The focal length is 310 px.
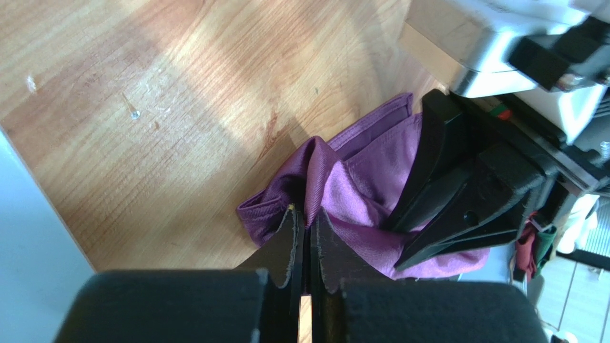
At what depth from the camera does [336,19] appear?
16.5 cm

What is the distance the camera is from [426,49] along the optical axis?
0.352 ft

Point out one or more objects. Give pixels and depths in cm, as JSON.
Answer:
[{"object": "purple cloth", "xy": [358, 182], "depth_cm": 19.9}]

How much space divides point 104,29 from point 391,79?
17.0cm

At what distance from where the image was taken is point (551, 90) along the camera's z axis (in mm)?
90

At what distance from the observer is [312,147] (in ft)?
0.525

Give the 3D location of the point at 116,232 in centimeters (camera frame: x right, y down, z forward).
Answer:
(-6.8, 2.0, 10.9)

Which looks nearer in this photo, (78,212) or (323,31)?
(78,212)

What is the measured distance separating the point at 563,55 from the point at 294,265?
0.092 meters

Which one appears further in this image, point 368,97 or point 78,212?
point 368,97

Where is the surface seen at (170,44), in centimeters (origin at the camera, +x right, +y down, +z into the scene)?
(-4.9, -4.6, 10.9)

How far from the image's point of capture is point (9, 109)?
0.084 metres

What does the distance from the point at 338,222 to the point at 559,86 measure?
11.8 centimetres

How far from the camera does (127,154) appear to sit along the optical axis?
107 mm

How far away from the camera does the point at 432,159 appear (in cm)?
16.9

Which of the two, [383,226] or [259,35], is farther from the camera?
[383,226]

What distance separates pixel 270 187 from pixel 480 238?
0.134 metres

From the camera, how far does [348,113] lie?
0.615ft
